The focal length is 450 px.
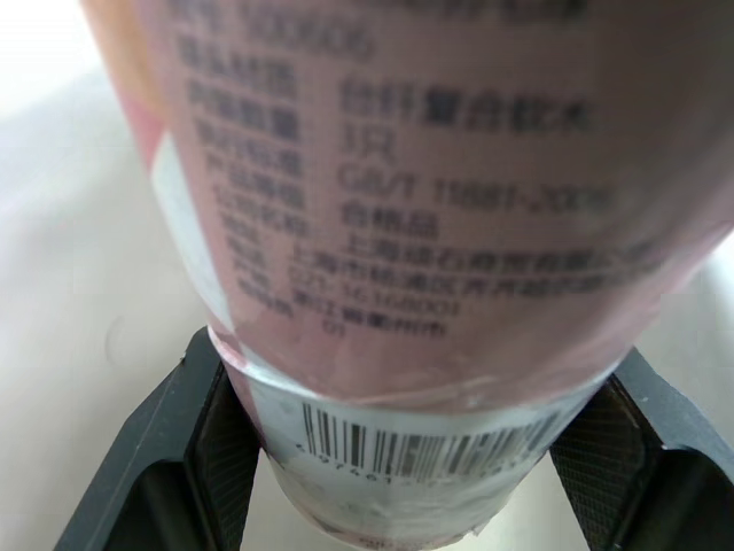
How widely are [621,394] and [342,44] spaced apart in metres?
0.058

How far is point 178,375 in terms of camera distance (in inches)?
2.61

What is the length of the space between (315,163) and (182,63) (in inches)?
0.57

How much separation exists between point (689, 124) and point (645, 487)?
4.6 centimetres

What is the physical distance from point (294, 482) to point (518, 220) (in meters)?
0.054

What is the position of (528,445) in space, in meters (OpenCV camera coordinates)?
(0.022, 0.024, 0.061)

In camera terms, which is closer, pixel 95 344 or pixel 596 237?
pixel 596 237

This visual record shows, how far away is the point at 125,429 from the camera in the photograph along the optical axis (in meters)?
0.060

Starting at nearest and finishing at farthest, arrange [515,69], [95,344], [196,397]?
[515,69], [196,397], [95,344]

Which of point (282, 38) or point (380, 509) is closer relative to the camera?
point (282, 38)

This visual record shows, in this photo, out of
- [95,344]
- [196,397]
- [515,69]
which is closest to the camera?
[515,69]

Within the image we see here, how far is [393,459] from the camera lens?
5.6 centimetres

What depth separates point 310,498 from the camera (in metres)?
0.070

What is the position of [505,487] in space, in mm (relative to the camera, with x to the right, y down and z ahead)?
(21, 33, 69)

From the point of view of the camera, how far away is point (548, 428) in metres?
0.061

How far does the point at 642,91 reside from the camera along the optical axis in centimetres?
3.6

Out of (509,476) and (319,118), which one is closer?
(319,118)

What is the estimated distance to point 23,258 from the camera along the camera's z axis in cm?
13.7

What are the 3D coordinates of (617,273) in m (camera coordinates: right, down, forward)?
(0.026, 0.000, 0.048)

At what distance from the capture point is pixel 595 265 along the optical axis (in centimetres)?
4.6

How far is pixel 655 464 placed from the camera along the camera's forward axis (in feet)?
0.186

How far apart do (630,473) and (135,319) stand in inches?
4.80
